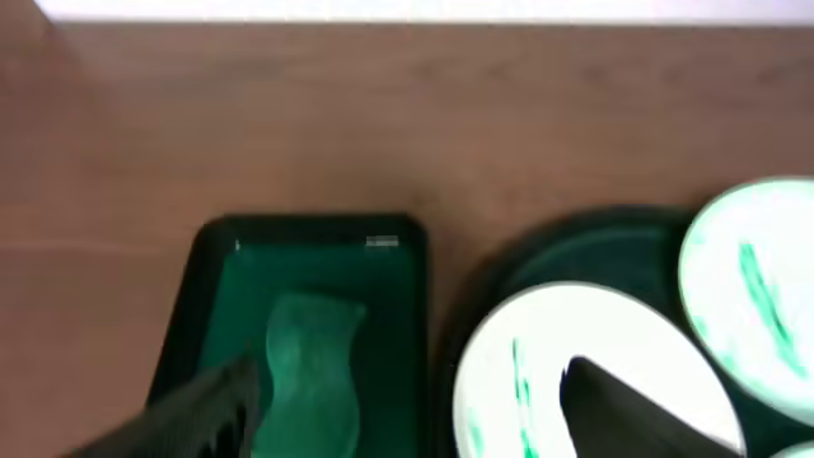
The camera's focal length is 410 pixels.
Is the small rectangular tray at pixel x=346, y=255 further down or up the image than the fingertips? up
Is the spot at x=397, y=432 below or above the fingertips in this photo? below
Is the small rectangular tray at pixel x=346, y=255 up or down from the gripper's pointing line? down
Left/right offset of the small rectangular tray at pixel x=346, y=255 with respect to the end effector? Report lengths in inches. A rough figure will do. left: 2
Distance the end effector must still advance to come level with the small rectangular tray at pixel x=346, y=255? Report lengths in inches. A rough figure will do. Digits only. 10
